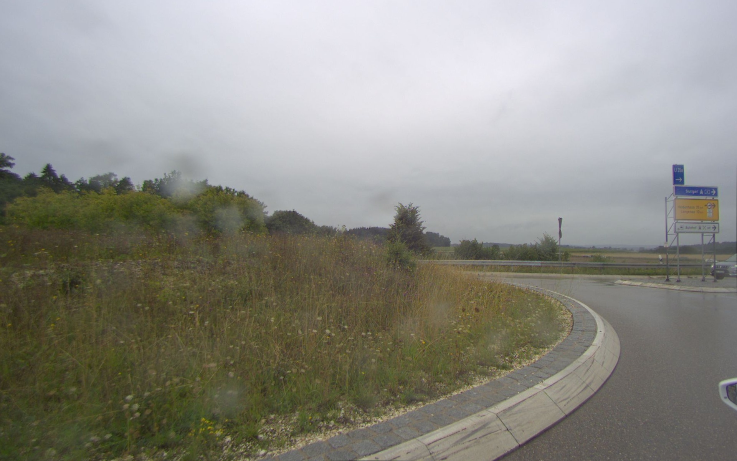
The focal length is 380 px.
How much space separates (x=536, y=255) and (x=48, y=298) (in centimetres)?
3109

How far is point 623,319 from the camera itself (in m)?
7.42

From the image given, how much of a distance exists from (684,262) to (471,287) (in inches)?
1000

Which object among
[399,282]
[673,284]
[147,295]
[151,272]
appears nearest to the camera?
[147,295]

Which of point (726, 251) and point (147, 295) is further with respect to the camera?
point (726, 251)

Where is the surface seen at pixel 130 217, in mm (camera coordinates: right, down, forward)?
(-6819, -434, 10685)

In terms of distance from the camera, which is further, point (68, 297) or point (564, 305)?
point (564, 305)

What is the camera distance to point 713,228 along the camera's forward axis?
17.8 metres

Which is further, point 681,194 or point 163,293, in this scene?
point 681,194

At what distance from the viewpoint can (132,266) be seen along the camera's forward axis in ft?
20.4

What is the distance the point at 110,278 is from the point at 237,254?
3014 millimetres

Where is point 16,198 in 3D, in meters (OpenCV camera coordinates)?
(-9.75, -0.92, 10.39)

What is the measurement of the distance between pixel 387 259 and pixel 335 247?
1545 millimetres

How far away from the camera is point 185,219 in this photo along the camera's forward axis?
37.0 ft

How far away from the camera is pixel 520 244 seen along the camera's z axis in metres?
31.1

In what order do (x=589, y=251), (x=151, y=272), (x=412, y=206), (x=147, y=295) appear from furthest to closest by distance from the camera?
(x=412, y=206), (x=589, y=251), (x=151, y=272), (x=147, y=295)

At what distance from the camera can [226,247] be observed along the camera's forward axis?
8.36 meters

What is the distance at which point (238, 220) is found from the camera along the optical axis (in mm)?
11976

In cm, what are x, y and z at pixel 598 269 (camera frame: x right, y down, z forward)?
(1552, 236, 2581)

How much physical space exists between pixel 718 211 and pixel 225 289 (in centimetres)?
2202

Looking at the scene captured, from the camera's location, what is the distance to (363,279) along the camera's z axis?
7.44m

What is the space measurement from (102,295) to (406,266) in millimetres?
7056

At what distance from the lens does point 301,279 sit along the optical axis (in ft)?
23.1
